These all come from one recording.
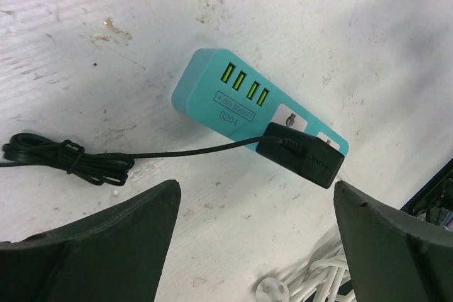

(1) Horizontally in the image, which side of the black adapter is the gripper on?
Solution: left
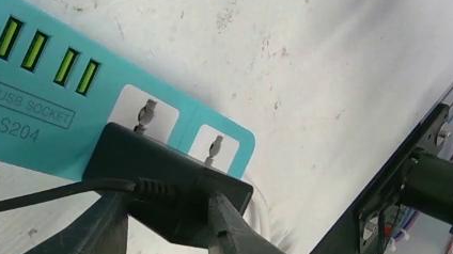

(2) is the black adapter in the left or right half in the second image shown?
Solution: left
